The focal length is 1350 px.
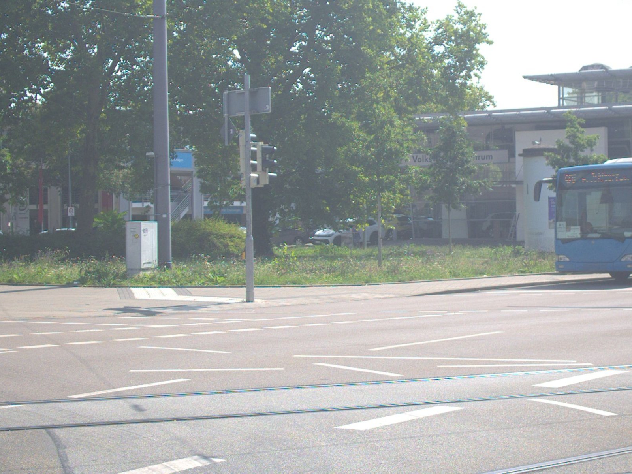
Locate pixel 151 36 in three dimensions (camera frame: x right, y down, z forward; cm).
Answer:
(-497, -601, 4086)

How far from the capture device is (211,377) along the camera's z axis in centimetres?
1291

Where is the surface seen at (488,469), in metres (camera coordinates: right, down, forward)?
(1.05, 1.41, 8.23)

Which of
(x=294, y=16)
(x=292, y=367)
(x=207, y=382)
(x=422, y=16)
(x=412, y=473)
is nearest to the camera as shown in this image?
(x=412, y=473)

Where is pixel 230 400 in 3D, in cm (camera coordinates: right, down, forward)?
(-71, 137, 1139)

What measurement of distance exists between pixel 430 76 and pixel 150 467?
4454 centimetres

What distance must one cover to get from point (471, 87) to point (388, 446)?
146 feet

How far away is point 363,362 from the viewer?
46.4ft

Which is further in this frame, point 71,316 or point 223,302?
point 223,302

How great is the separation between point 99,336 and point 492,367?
19.6ft

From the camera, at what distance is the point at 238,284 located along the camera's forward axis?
29.9 m

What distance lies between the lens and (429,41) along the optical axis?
5199 centimetres

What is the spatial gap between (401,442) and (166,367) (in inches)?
204

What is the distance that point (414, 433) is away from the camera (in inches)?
376

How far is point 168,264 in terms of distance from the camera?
104ft

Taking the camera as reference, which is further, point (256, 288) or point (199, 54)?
point (199, 54)

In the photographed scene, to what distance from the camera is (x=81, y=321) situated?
69.0 feet

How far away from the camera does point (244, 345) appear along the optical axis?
16.0 m

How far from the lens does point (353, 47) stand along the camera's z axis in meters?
56.5

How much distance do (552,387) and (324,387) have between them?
6.73ft

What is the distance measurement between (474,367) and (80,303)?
42.9 ft

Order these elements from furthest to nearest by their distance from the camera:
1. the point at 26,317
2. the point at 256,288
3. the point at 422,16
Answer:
1. the point at 422,16
2. the point at 256,288
3. the point at 26,317
